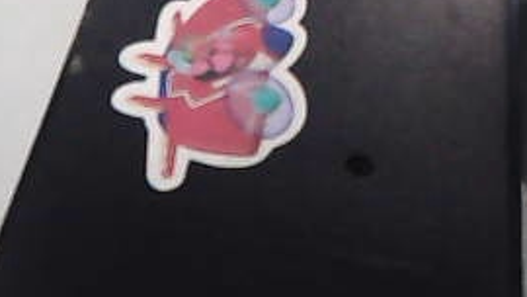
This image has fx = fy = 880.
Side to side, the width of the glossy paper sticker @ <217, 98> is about 0.03 m.
